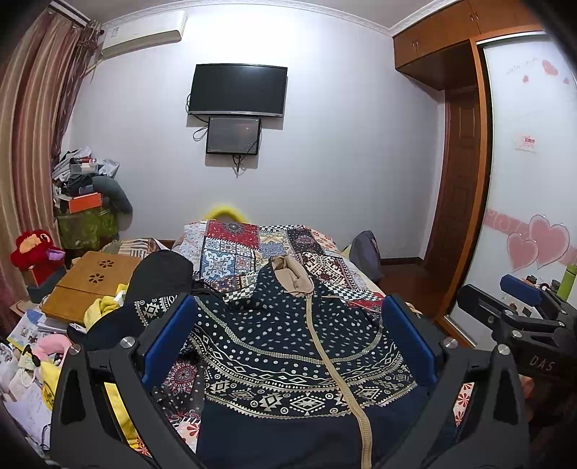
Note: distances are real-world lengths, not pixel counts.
> How far is it from the spot at column 228, row 172 over to the spot at column 251, row 177?
~0.19 m
> Distance to the spot at column 315, row 97 exceeds distance to the spot at column 294, row 375 by how much?
~1.24 m
> what depth is the spot at column 331, row 225 at
~1.95 m
> Is the gap between the camera and the spot at column 454, row 199 smaller than 3.9 m? True or false?
true
> does the spot at column 251, row 177 sit closer to the lens than the spot at column 272, row 403 does
True or false?
false
> Estimate the distance between the camera and the spot at column 228, row 172.
~1.64 m
